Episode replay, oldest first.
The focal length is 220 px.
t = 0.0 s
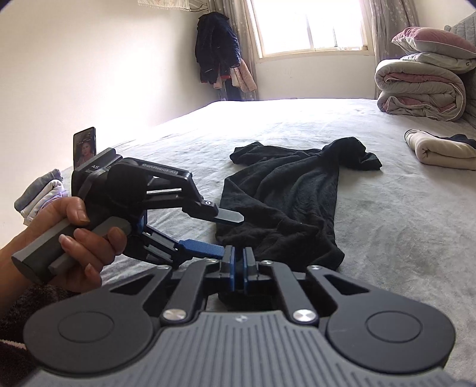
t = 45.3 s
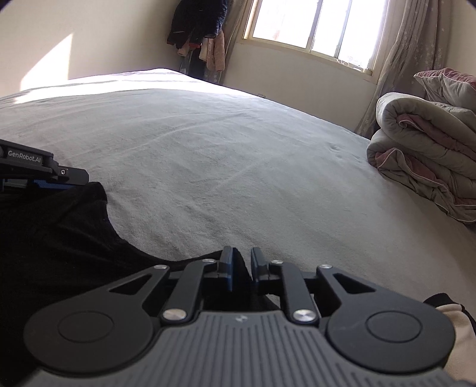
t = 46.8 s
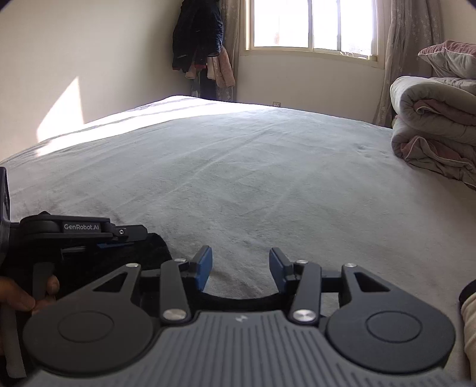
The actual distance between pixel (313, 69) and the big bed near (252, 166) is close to 191.1 cm.
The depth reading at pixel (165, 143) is 59.2 cm.
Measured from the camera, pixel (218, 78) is 205.6 cm away.
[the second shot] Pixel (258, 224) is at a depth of 24.9 cm.
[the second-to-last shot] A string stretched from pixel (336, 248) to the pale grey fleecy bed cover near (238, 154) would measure 25.0 cm.
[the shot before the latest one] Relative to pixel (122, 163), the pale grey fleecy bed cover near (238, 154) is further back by 10.8 cm.
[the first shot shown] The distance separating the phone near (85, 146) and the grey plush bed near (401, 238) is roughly 66.3 cm.
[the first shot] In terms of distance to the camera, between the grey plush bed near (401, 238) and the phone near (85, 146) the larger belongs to the phone.
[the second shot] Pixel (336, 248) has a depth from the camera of 23.6 cm.
